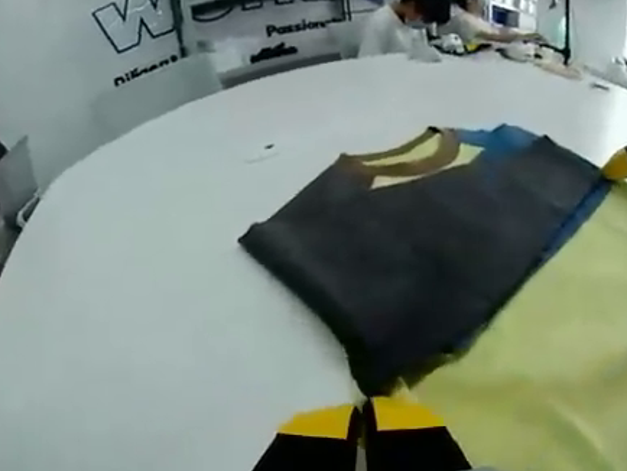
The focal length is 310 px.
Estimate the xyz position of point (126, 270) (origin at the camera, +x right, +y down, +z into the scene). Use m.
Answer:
(-0.156, 0.025, 0.219)

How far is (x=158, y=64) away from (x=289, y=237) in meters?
2.438

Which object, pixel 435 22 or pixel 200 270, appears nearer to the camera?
pixel 200 270

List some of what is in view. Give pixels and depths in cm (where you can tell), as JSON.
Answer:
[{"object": "template", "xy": [616, 366]}, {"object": "shirt", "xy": [432, 243], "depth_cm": 17.3}]

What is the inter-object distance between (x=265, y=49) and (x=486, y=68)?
159.5 centimetres

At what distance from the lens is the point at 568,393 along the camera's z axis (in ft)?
0.287

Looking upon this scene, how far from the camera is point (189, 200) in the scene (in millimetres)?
284

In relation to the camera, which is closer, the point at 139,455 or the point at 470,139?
the point at 139,455

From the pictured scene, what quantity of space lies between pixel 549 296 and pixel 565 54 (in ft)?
7.267

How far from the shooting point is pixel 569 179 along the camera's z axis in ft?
0.680

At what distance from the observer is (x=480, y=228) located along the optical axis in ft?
0.577

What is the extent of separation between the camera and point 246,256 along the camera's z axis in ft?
0.667

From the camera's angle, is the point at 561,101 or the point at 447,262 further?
the point at 561,101

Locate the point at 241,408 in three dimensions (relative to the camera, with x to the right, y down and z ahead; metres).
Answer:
(-0.035, 0.077, 0.122)

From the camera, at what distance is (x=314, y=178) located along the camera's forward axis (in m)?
0.267

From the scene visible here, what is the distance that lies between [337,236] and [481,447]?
0.144 meters

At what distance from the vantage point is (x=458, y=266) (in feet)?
0.508

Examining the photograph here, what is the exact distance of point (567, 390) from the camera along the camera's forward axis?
0.089 meters
